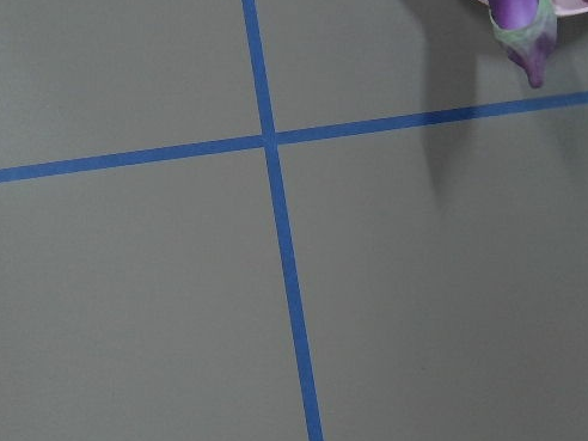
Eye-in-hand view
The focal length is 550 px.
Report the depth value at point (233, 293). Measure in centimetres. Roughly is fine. 40
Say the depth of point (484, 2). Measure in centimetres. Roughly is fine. 46
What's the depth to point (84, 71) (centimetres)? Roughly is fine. 42
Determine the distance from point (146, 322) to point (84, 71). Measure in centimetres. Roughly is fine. 20
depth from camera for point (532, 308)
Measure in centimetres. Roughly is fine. 42
